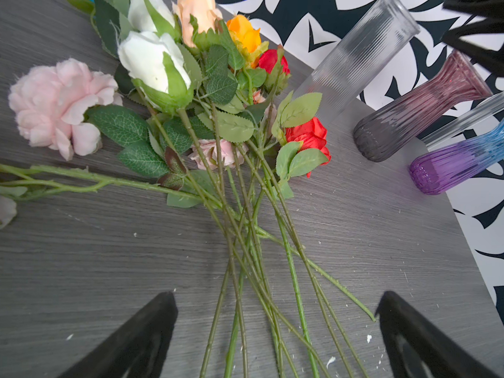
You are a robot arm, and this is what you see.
**Question:** Would moving the gripper rightward in the image take it from the serrated leaf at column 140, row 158 toward the red bloom at column 310, row 132?
Options: no | yes
**Answer:** yes

**Question:** Would the serrated leaf be left of centre in a horizontally flipped copy of this image?
Options: yes | no
**Answer:** no

**Question:** In a re-render with exponential distance fog, which would show weaker contrast, the red bloom at column 310, row 132 or the serrated leaf?
Options: the serrated leaf | the red bloom
**Answer:** the red bloom

**Question:** With a depth crop keeping only points farther than some threshold, which of the serrated leaf or the red bloom at column 310, row 132 could be kept while the other is removed?
Options: the serrated leaf | the red bloom
**Answer:** the red bloom

**Question:** To check whether a tray fits between them, you run a ruler from the frilly pink bloom at column 53, row 96 toward the red bloom at column 310, row 132. Which way in the picture does it point, right or left?
Options: left | right
**Answer:** right

**Question:** If the items were listed from top to bottom as they appear in the image, would the frilly pink bloom at column 53, row 96 come after the serrated leaf?
Options: no | yes
**Answer:** no

